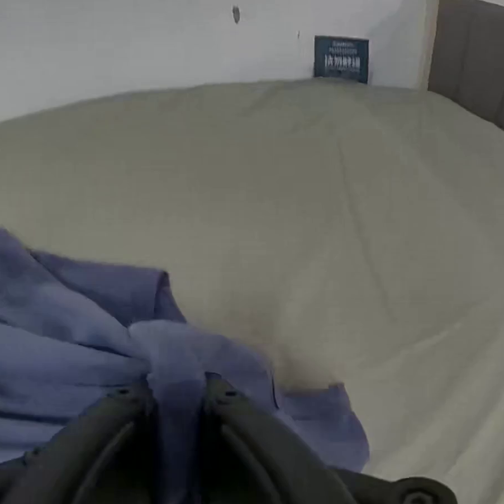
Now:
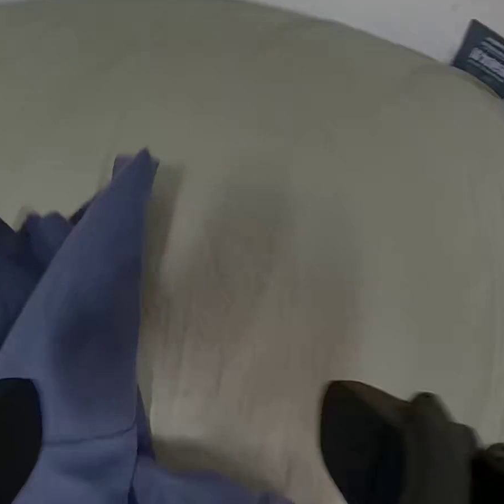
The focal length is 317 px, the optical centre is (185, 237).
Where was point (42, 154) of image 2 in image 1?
[38, 202]
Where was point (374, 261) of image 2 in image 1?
[216, 195]
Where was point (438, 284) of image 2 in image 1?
[263, 194]
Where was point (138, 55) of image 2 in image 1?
[82, 149]
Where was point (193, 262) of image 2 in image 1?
[119, 218]
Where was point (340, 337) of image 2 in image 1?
[198, 226]
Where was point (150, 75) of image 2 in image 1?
[89, 157]
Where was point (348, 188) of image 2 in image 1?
[200, 173]
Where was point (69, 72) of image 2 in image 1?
[43, 166]
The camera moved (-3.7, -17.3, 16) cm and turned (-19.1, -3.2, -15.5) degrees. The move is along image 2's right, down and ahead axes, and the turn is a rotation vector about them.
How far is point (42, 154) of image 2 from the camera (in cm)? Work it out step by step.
Same point in image 1: (38, 202)
Lens distortion: too large to triangulate
Depth ≈ 22.8 cm
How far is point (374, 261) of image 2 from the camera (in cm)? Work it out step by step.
Same point in image 1: (216, 195)
Lens distortion: too large to triangulate
Depth ≈ 18.5 cm
